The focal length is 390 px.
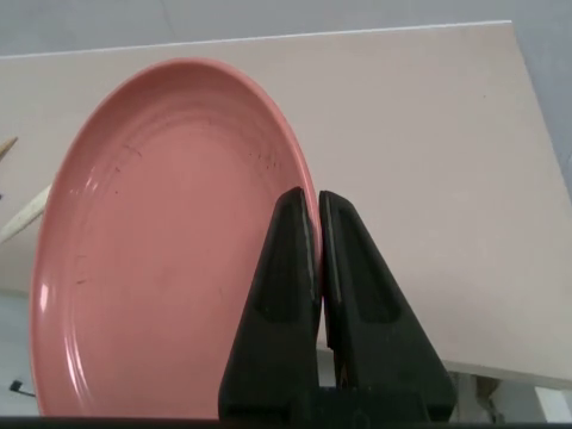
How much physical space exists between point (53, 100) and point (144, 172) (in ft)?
2.40

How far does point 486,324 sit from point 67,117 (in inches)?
29.05

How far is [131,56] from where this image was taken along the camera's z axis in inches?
32.82

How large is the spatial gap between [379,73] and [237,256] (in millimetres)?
553

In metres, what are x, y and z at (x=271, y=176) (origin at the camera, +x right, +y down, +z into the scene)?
(-0.006, -0.015, 0.150)

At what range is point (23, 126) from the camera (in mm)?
710

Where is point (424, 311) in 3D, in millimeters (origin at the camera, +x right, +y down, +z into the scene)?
(122, 85, 345)

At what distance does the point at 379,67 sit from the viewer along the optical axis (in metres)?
0.63

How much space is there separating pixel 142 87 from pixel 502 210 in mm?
386

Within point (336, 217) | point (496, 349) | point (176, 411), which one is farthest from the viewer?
point (496, 349)

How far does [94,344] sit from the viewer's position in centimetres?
18.8

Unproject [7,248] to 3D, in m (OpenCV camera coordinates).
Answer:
(-0.338, 0.041, 0.467)

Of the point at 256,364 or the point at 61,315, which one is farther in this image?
the point at 61,315

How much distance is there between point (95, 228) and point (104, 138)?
47 millimetres

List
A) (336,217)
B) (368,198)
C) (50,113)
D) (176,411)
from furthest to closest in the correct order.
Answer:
(50,113) > (368,198) > (176,411) > (336,217)

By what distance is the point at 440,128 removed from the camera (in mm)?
521

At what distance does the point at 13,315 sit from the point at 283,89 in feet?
1.67

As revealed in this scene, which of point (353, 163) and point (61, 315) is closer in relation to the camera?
point (61, 315)

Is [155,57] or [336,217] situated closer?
[336,217]

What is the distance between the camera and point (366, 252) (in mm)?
104

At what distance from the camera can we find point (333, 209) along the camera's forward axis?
117 millimetres

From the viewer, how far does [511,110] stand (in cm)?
51.5

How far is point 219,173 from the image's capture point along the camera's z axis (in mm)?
168
